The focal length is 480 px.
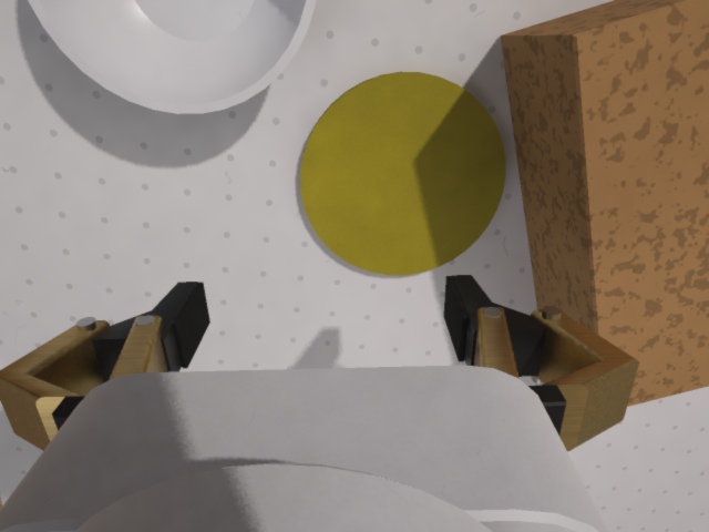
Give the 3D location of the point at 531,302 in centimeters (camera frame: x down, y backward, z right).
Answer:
(1.7, -23.4, 8.5)

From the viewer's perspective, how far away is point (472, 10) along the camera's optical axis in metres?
0.178

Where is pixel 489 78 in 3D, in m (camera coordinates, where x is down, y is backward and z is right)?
(-0.073, -0.189, 0.052)

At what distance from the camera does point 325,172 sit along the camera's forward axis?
0.645 ft

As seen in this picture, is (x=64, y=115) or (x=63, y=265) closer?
(x=64, y=115)

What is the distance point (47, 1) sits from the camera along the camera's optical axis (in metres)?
0.146

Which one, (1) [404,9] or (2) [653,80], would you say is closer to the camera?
(2) [653,80]

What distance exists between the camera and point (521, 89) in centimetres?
17.6

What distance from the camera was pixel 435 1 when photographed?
0.176m

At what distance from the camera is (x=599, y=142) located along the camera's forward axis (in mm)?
141

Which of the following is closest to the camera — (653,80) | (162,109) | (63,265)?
(653,80)

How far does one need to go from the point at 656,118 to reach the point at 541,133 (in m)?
0.037

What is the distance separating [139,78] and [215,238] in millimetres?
71

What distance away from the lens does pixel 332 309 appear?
9.02 inches

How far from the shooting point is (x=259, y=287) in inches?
8.74

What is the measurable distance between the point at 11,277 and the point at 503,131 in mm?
221

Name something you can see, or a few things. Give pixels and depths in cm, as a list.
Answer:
- box (620,177): 14.6 cm
- coaster (402,173): 19.9 cm

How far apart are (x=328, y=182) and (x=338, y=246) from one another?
29mm
